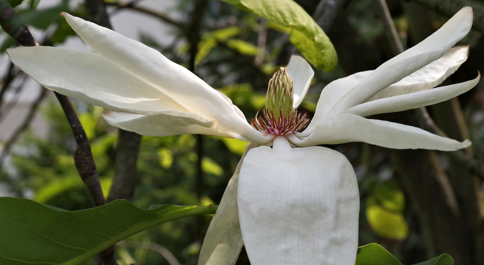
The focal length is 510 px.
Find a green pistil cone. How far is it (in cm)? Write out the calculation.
Pixel: (280, 95)
Edge pixels: (278, 118), (280, 67)
Apparent size = √((280 − 278)² + (118 − 67)²) = 51 px
Real size ≈ 2.7 cm
Depth = focal length × real size / apparent size = 510 × 2.7 / 51 = 27.0 cm
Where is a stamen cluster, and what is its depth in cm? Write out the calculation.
Pixel: (279, 122)
Edge pixels: (250, 123), (309, 122)
Apparent size = √((309 − 250)² + (123 − 122)²) = 59 px
Real size ≈ 3.1 cm
Depth = focal length × real size / apparent size = 510 × 3.1 / 59 = 26.8 cm
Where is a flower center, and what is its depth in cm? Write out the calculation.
Pixel: (279, 108)
Edge pixels: (278, 134), (281, 67)
Apparent size = √((281 − 278)² + (134 − 67)²) = 67 px
Real size ≈ 3.6 cm
Depth = focal length × real size / apparent size = 510 × 3.6 / 67 = 27.4 cm
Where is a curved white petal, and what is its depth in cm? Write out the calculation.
Pixel: (164, 77)
Edge pixels: (61, 13), (265, 141)
Apparent size = √((265 − 61)² + (141 − 13)²) = 241 px
Real size ≈ 10.8 cm
Depth = focal length × real size / apparent size = 510 × 10.8 / 241 = 22.9 cm
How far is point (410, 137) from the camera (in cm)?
20.3
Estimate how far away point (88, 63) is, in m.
0.233
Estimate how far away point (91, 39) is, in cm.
22.3
